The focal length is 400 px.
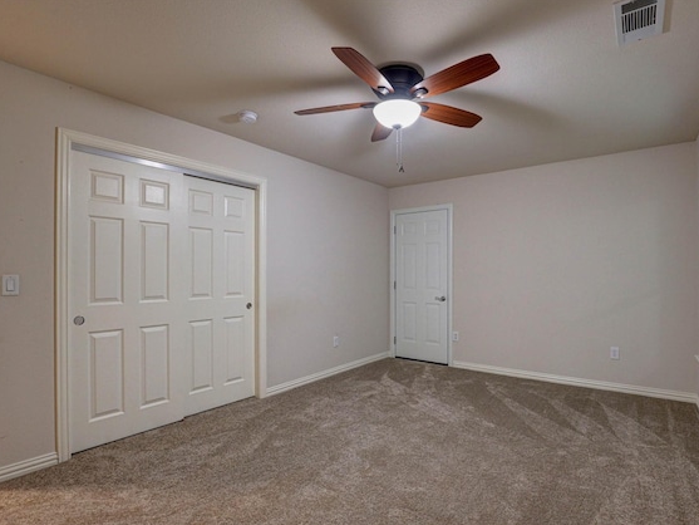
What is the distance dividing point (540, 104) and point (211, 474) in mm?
3232

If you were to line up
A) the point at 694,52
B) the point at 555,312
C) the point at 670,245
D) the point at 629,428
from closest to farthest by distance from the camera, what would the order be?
the point at 694,52, the point at 629,428, the point at 670,245, the point at 555,312

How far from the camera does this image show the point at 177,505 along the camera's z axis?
6.89 ft

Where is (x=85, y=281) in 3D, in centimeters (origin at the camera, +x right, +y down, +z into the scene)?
(-176, 13, 275)

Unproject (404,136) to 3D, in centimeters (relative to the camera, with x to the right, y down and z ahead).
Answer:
(49, -110, 345)

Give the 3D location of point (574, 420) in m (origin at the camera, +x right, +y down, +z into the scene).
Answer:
(1.81, 1.27, 3.13)

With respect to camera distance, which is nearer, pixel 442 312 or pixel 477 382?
pixel 477 382

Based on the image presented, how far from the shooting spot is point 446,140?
3518 millimetres

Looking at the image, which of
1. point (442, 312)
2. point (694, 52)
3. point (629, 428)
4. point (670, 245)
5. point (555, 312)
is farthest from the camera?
point (442, 312)

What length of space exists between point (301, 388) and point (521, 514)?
2506 millimetres

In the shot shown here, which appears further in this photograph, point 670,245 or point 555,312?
point 555,312

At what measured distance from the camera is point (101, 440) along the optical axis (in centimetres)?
280

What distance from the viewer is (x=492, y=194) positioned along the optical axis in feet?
15.4

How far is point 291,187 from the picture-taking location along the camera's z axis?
4136 millimetres

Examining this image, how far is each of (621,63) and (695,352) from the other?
2784mm

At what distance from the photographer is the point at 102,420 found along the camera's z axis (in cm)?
281

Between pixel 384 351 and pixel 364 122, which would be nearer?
pixel 364 122

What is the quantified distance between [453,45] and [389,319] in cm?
396

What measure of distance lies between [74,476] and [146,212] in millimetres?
1753

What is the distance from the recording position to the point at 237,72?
7.93 feet

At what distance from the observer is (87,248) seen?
2.75 metres

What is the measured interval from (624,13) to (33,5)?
8.78 ft

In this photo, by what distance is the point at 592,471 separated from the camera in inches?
92.1
